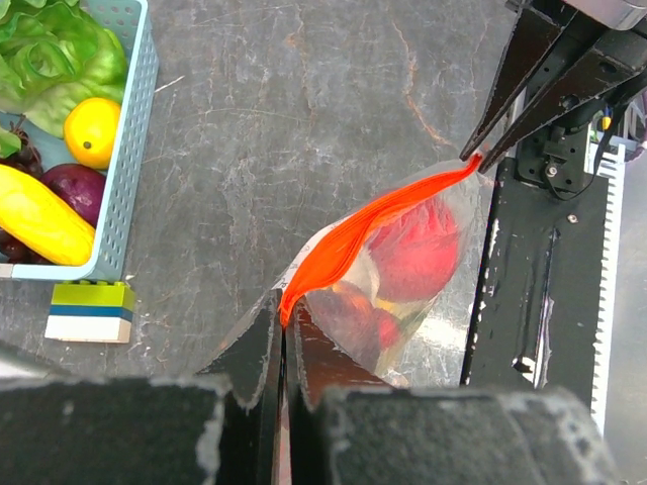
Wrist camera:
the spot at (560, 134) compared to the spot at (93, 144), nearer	spot at (93, 144)
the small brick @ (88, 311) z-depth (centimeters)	37.1
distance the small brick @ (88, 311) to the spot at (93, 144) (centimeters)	14.9
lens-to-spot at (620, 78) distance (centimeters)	19.8
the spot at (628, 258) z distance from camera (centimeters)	47.0
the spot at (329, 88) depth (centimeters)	50.6
